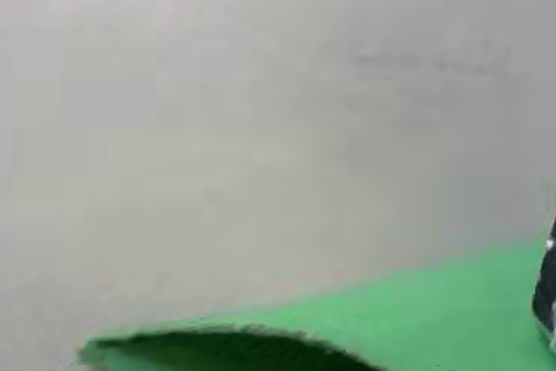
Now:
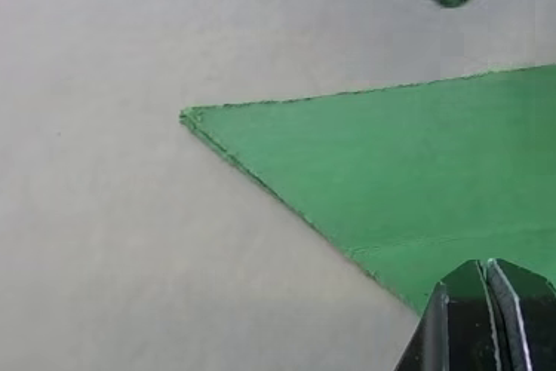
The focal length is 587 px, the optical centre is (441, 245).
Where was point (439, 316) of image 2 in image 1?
on the gripper
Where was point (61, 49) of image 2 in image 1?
[27, 106]
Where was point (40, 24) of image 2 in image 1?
[8, 67]
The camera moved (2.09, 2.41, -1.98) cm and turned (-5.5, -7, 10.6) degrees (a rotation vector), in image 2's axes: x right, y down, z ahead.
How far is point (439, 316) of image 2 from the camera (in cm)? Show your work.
In image 1: it moves with the camera, so can't triangulate
Estimated depth ≈ 7.5 cm
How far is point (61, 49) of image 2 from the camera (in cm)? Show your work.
In image 1: (27, 106)
Lens distortion: too large to triangulate
Estimated depth ≈ 14.7 cm
